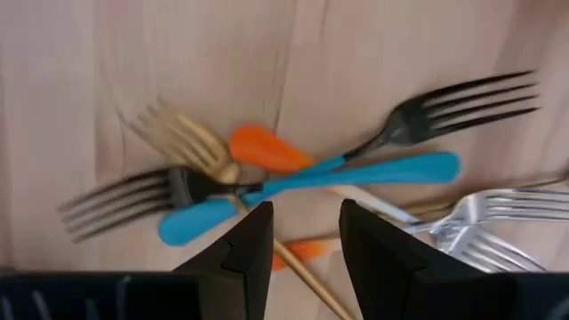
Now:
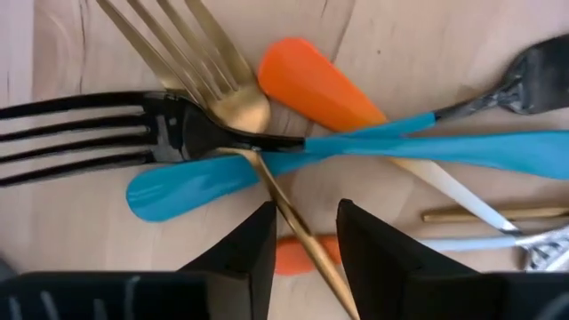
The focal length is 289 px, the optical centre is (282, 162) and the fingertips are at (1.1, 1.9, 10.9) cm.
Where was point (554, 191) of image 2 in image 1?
[441, 191]
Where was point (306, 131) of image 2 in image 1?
[265, 177]
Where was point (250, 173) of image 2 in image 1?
[232, 208]
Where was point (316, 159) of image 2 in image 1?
[274, 193]
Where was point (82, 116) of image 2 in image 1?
[127, 187]
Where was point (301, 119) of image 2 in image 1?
[261, 170]
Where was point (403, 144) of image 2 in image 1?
[332, 176]
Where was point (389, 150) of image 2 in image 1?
[323, 181]
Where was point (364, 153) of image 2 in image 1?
[306, 186]
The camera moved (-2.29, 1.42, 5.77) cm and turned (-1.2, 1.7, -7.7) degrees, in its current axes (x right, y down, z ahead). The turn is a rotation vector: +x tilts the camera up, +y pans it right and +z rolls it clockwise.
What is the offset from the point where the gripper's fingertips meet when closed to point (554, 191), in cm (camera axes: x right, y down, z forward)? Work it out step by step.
Same point in image 1: (441, 191)
Lens distortion: small
Corrected for the turn = (441, 191) rotated by (1.2, -1.7, 7.7) degrees = (425, 205)
Shift in x = 425 − 554 = -129 px
Pixels from centre = 425 − 282 = 143 px
Depth = (focal length × move right − pixels from centre × move ahead) / shift = (289 × (-2.29) − 143 × 5.77) / (-129) = (-661.81 − 825.11) / (-129) = -1486.92 / (-129) = 11.5 cm
Right of the camera = (x − centre x) × depth / focal length = (554 − 282) × 11.5 / 289 = 10.8 cm
Down from the camera = (y − centre y) × depth / focal length = (191 − 162) × 11.5 / 289 = 1.2 cm
From the fingertips = (right, down, depth) − fingertips = (10.8, 1.2, 11.5) − (1.1, 1.9, 10.9) = (9.7, -0.7, 0.6) cm
Would closing now pinch that exact spot? no
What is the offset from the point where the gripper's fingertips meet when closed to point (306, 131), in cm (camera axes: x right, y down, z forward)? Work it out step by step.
Same point in image 1: (265, 177)
Lens distortion: small
Corrected for the turn = (265, 177) rotated by (1.2, -1.7, 7.7) degrees = (255, 168)
Shift in x = 255 − 306 = -51 px
Pixels from centre = 255 − 282 = -27 px
Depth = (focal length × move right − pixels from centre × move ahead) / shift = (289 × (-2.29) − (-27) × 5.77) / (-51) = (-661.81 − (-155.79)) / (-51) = -506.02 / (-51) = 9.9 cm
Right of the camera = (x − centre x) × depth / focal length = (306 − 282) × 9.9 / 289 = 0.8 cm
Down from the camera = (y − centre y) × depth / focal length = (131 − 162) × 9.9 / 289 = -1.1 cm
From the fingertips = (right, down, depth) − fingertips = (0.8, -1.1, 9.9) − (1.1, 1.9, 10.9) = (-0.3, -3.0, -1.0) cm
Would closing now pinch that exact spot? no
